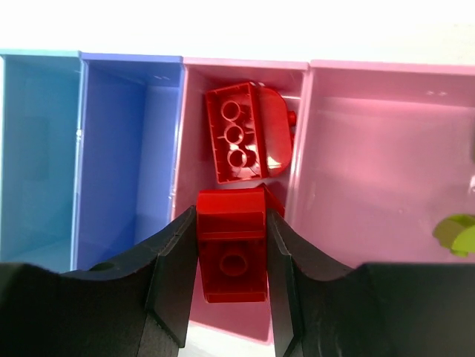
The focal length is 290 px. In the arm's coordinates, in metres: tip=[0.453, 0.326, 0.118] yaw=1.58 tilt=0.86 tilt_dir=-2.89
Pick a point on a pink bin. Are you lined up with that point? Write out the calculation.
Pink bin: at (383, 166)
Where the gripper would land, going straight down: (232, 213)
Offset right in the picture ≈ 0.085 m
Offset up in the picture ≈ 0.023 m
Picture right, in the arm's axes = (cos(yaw), sin(yaw)) = (cos(1.58), sin(1.58)) = (-0.009, 1.000)
Picture up, in the arm's axes = (-sin(yaw), cos(yaw)) = (-1.000, -0.009)
Move = offset right × picture right + offset up × picture up = 0.085 × (-0.009, 1.000) + 0.023 × (-1.000, -0.009) = (-0.024, 0.085) m
New position = tip + move = (0.453, 0.326) + (-0.024, 0.085) = (0.429, 0.411) m
Distance to move = √((-0.024)² + 0.085²) = 0.088 m
Lined up (within 0.02 m)? 0.088 ≥ 0.02, so no
